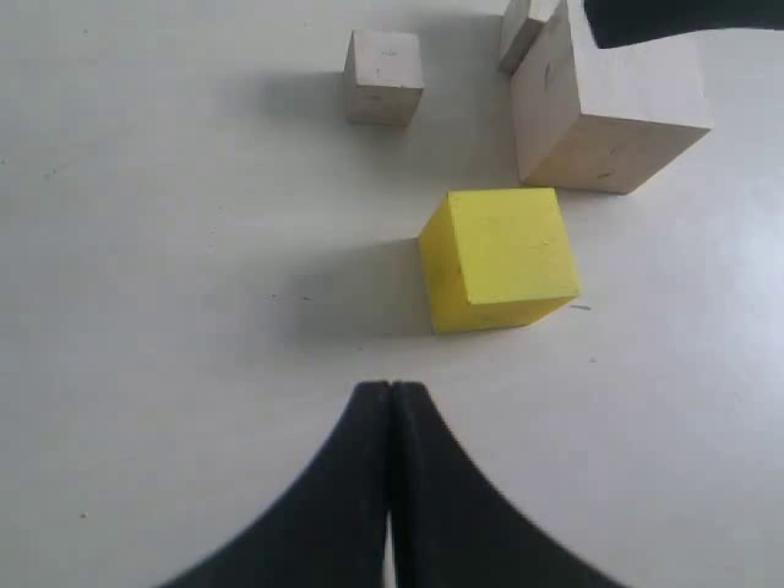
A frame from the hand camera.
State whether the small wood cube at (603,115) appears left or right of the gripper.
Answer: Right.
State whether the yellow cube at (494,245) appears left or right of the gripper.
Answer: Right.
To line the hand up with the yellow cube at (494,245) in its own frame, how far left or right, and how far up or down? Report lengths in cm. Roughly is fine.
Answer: Right: 5cm, down: 2cm.
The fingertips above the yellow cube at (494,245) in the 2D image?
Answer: No.
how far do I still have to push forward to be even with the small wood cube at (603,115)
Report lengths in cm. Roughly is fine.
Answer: 22cm.
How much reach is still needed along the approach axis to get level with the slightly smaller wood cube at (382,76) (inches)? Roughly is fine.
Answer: 10in.
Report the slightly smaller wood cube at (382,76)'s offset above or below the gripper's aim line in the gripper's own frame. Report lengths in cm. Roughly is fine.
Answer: Up: 5cm.
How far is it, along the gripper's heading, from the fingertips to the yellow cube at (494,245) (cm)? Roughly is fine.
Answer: 18cm.
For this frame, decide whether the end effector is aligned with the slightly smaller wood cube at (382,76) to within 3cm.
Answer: No.
